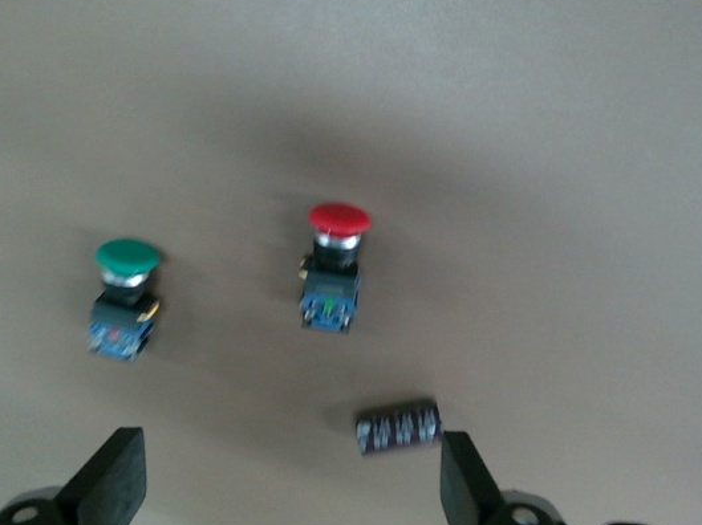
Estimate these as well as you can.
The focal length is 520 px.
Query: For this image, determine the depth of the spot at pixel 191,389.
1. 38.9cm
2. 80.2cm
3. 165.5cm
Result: 1
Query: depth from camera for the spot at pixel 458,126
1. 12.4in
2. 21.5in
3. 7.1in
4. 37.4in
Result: 1
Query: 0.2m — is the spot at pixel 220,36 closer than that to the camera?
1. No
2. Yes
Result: 1
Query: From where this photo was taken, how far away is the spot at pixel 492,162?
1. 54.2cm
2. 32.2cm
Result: 2
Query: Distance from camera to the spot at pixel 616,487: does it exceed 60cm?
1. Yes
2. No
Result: 2
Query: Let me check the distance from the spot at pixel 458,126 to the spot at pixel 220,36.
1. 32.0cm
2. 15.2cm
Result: 2
